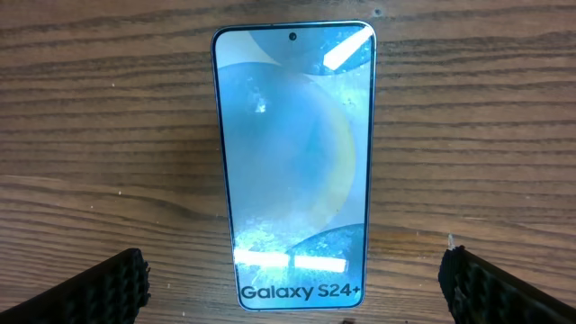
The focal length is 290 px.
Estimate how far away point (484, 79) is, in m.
0.145
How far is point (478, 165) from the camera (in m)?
0.158
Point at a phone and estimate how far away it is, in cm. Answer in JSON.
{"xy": [294, 68], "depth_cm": 13.5}
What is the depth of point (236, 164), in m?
0.148
